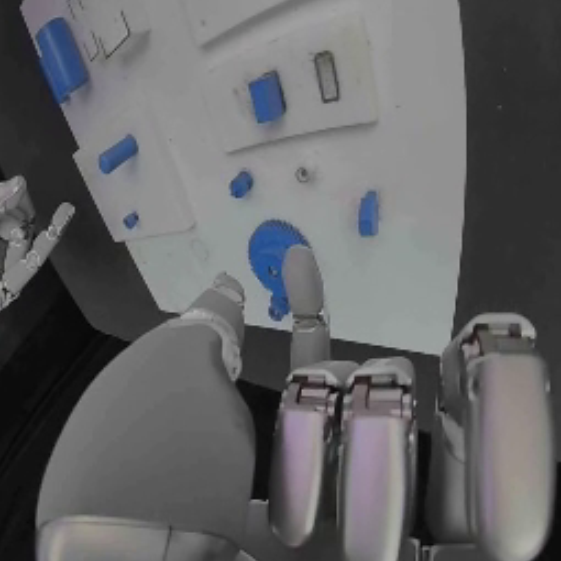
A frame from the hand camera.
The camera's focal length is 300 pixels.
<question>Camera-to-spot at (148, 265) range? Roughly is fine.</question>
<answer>About 37 cm.</answer>
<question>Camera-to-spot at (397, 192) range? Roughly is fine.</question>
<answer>About 19 cm.</answer>
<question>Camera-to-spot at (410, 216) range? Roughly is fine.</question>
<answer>About 19 cm.</answer>
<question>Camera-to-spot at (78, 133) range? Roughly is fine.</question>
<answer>About 29 cm.</answer>
